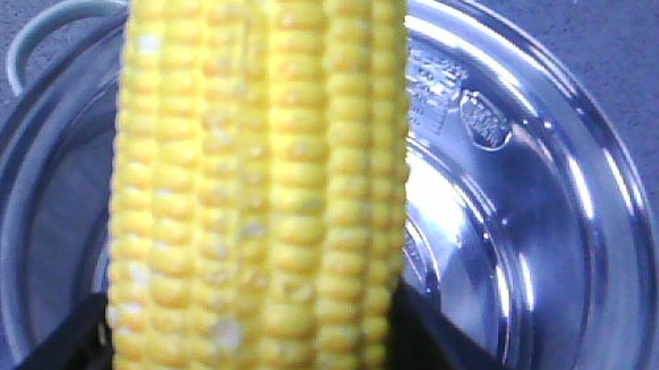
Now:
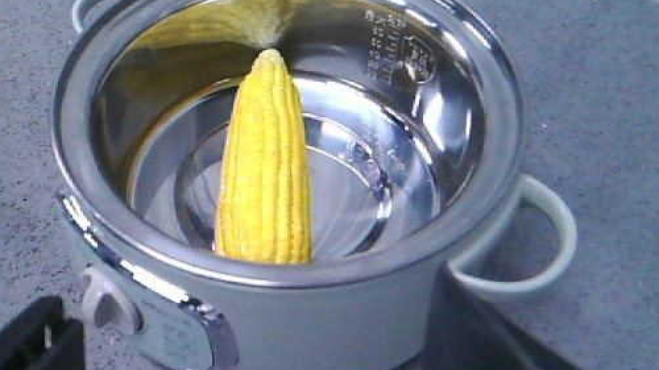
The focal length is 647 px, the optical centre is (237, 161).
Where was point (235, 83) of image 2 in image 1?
hidden
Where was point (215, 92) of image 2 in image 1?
hidden
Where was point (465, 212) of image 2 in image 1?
out of view
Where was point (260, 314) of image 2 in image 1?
out of view
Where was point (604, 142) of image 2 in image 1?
out of view
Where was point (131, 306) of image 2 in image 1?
out of view
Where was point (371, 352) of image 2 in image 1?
out of view
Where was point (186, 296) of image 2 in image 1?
out of view
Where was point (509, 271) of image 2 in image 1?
out of view
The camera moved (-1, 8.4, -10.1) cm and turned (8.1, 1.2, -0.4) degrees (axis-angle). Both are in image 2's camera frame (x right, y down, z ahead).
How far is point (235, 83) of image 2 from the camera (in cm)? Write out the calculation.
Match in image 1: hidden, so can't triangulate
Depth by eye ≈ 44.1 cm
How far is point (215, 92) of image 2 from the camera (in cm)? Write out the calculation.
Match in image 1: hidden, so can't triangulate
Depth by eye ≈ 43.9 cm
